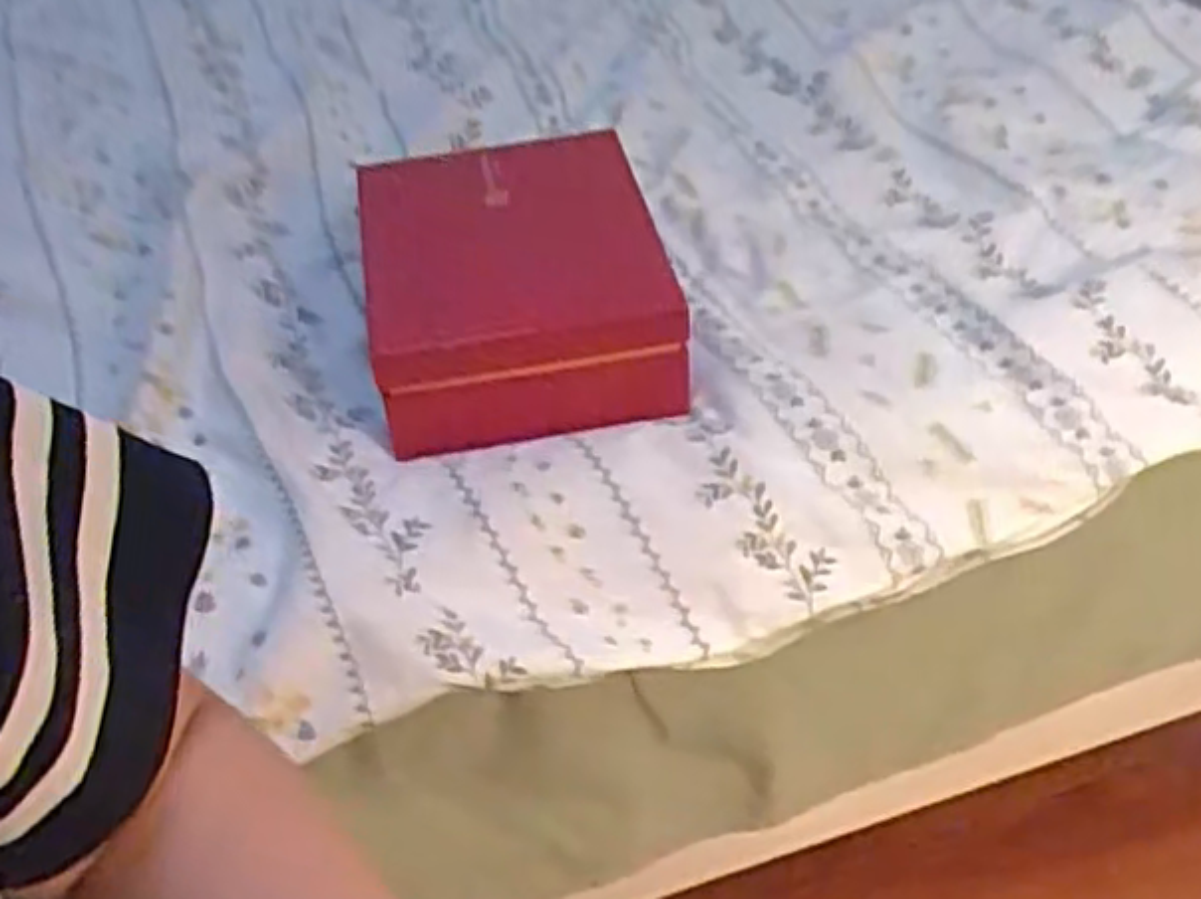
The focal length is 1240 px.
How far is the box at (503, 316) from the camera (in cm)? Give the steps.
Endpoints: (368, 351), (687, 301)
True size ~ 17.3 cm
Size in the image = sqrt((687 - 368)**2 + (351 - 301)**2) = 323 px
Distance = focal length * true size / size in the image = 1240 * 17.3 / 323 = 66.4 cm
